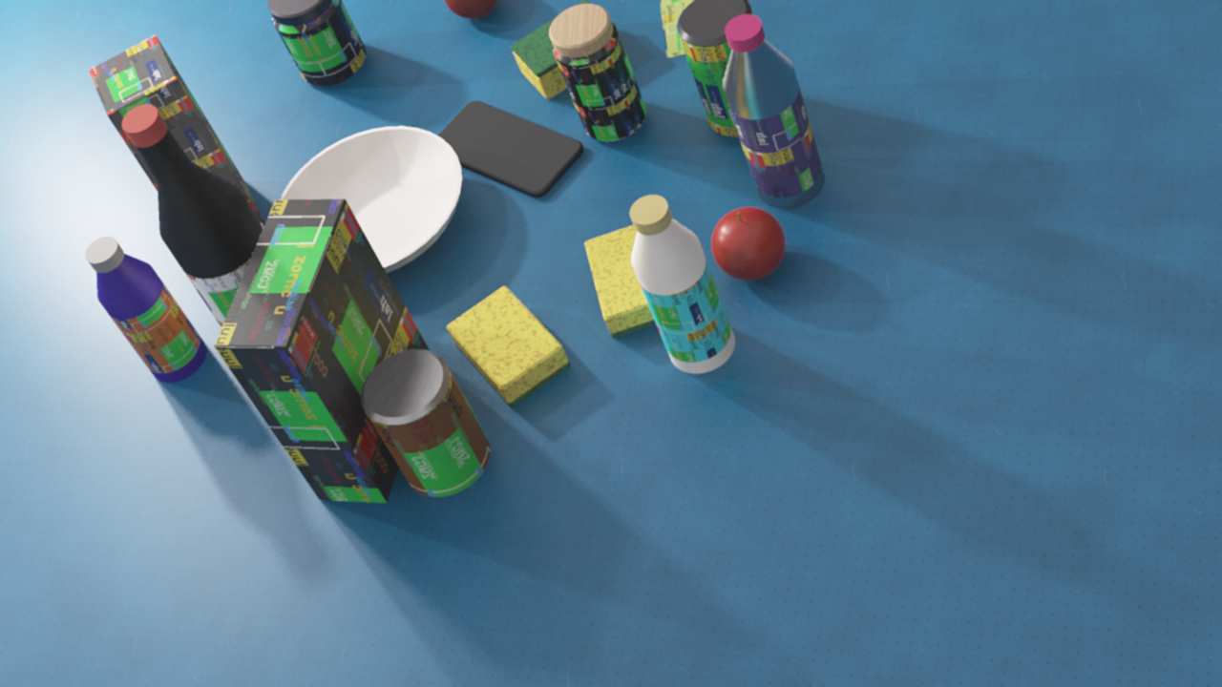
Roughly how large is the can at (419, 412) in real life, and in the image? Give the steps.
Actual span ≈ 12.5 cm
Edge pixels: (388, 356), (462, 489)
Span in the image = √((462 − 388)² + (489 − 356)²) = 152 px
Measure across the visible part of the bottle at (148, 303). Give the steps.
Actual span ≈ 5.3 cm
Edge pixels: (117, 325), (168, 290)
Span in the image = √((168 − 117)² + (325 − 290)²) = 62 px
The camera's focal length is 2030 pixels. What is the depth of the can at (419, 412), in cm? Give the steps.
Distance from the camera = focal length × actual span ÷ span in the image = 2030 × 12.5 ÷ 152 = 166.9 cm
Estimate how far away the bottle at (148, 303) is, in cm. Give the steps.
Distance from the camera = focal length × actual span ÷ span in the image = 2030 × 5.3 ÷ 62 = 173.5 cm
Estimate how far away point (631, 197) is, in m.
1.81
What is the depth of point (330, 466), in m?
1.64
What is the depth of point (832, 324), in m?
1.65
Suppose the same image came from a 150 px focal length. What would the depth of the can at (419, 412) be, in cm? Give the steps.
Distance from the camera = focal length × actual span ÷ span in the image = 150 × 12.5 ÷ 152 = 12.3 cm
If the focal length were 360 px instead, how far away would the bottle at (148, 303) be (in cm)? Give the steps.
Distance from the camera = focal length × actual span ÷ span in the image = 360 × 5.3 ÷ 62 = 30.8 cm
